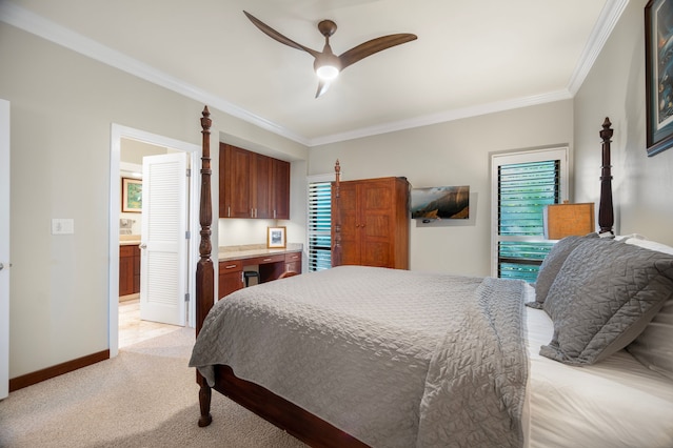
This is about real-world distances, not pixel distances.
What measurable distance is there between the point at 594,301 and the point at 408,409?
721mm

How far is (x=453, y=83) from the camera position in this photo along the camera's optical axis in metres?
3.02

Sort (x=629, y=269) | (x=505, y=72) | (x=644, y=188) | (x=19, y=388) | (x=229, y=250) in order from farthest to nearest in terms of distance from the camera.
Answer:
1. (x=229, y=250)
2. (x=505, y=72)
3. (x=19, y=388)
4. (x=644, y=188)
5. (x=629, y=269)

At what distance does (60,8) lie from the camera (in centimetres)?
205

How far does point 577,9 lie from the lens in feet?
6.66

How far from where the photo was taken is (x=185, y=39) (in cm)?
237

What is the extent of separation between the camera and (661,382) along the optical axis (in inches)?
31.8

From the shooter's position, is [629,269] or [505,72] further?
[505,72]

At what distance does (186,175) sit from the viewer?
11.0ft

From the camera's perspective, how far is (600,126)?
89.8 inches

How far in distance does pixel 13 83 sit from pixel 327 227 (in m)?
3.70

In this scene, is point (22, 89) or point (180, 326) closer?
point (22, 89)

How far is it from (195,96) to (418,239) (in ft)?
11.0

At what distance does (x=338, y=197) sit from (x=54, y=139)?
100 inches

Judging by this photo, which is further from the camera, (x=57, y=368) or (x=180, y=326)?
(x=180, y=326)

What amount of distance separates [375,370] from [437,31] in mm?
2467

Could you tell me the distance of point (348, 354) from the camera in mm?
1123

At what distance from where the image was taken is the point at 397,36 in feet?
6.72

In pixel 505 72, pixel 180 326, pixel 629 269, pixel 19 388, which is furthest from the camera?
pixel 180 326

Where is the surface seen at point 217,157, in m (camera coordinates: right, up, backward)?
(-1.51, 0.85, -3.57)

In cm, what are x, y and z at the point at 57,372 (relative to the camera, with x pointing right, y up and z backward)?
(-225, -120, -228)

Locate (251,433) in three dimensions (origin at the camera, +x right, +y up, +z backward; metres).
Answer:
(-0.51, -1.25, -1.68)

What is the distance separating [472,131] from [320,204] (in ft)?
8.40
